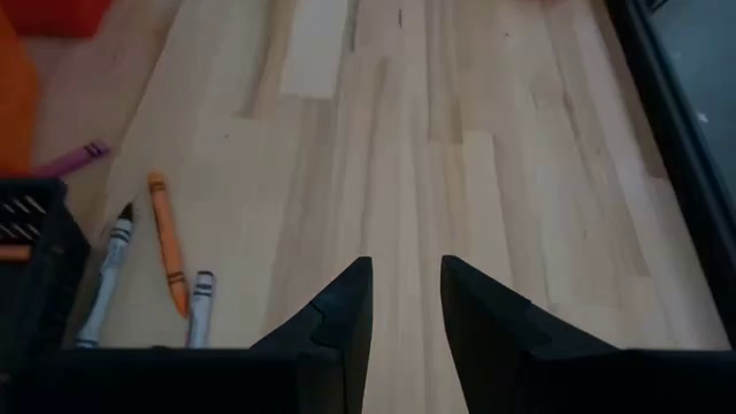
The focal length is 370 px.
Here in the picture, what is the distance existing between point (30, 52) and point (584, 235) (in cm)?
41.3

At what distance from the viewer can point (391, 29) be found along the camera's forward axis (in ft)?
1.040

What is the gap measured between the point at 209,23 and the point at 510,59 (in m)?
0.250

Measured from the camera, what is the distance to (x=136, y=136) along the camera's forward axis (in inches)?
9.70

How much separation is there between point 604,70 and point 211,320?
14.15 inches

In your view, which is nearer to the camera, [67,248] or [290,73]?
[67,248]

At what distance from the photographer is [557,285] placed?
0.227 meters

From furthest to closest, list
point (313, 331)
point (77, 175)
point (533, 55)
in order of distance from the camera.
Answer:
point (533, 55)
point (77, 175)
point (313, 331)

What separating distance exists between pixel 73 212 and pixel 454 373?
239 mm

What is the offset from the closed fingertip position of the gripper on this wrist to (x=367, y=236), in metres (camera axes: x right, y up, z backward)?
(-0.013, 0.002, -0.121)

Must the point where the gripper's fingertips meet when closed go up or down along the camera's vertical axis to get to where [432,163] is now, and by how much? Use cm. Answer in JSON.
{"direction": "up", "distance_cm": 5.0}

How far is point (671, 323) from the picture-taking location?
223 millimetres

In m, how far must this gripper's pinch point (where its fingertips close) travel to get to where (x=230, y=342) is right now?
0.132

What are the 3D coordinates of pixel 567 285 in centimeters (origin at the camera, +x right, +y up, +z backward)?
(12.0, -4.7, -22.8)

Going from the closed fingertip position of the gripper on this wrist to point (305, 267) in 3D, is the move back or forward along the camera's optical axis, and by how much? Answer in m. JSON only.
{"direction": "forward", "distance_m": 0.109}

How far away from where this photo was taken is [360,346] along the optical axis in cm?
7.6

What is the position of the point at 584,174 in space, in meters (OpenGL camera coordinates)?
(0.153, 0.025, -0.267)

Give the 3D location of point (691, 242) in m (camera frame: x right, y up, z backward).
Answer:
(0.217, -0.022, -0.250)

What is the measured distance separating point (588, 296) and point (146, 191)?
279mm

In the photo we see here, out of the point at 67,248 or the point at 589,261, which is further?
the point at 589,261

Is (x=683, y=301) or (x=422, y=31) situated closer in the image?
(x=683, y=301)

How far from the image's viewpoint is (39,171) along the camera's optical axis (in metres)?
0.226

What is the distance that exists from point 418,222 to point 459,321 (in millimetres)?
152

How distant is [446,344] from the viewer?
206 millimetres

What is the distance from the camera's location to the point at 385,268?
22.2cm

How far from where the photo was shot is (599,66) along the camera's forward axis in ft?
1.053

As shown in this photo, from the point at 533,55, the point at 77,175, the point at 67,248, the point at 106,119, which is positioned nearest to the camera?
the point at 67,248
